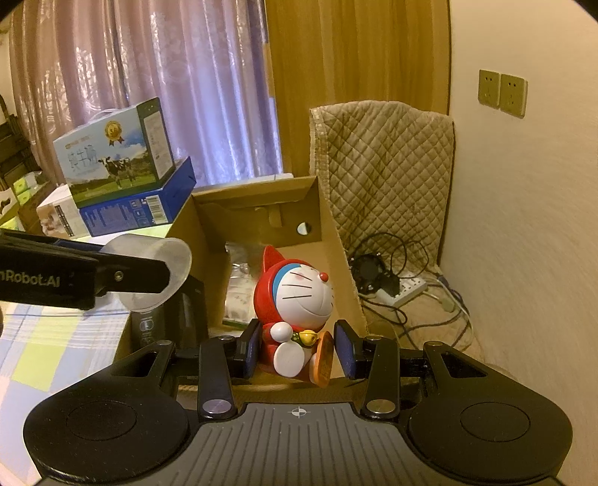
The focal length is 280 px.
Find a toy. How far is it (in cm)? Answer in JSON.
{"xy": [293, 296], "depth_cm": 12.6}
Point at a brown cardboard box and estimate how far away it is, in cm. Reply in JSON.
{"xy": [264, 213], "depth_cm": 45.7}
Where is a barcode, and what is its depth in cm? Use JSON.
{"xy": [154, 205], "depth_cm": 58.4}
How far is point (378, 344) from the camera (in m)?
0.091
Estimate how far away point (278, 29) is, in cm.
51.7
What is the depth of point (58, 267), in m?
0.073
